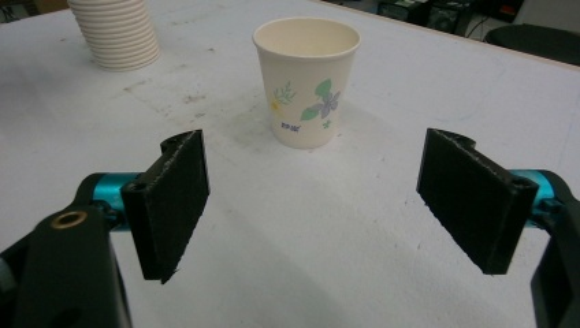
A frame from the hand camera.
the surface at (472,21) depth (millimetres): 1716
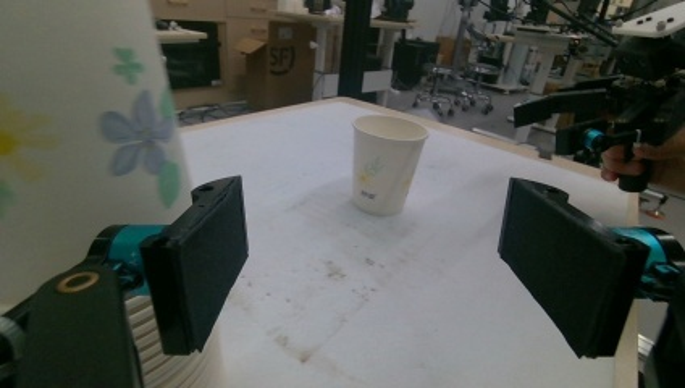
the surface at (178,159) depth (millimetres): 104
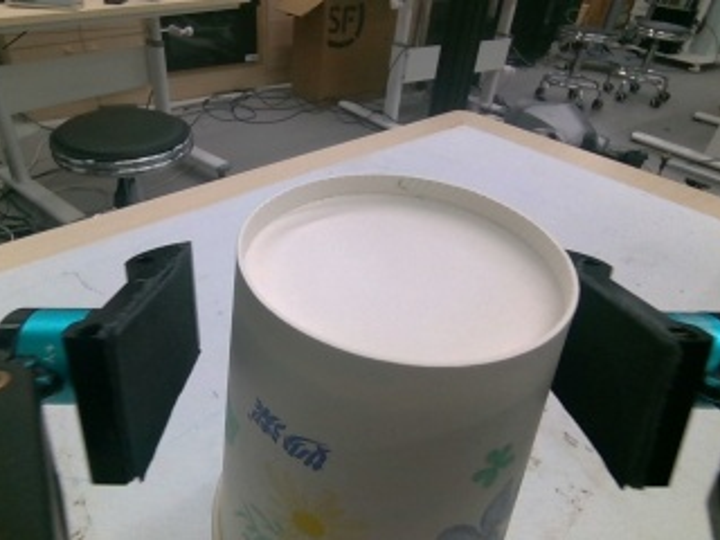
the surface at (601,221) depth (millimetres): 497
